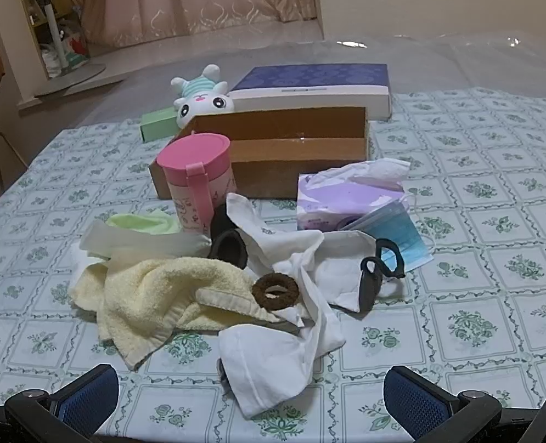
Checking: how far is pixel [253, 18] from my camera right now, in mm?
About 2198 mm.

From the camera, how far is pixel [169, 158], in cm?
49.5 cm.

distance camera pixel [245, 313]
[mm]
The depth is 402 mm.

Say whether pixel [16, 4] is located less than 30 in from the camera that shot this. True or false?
false

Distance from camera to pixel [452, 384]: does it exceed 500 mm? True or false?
false

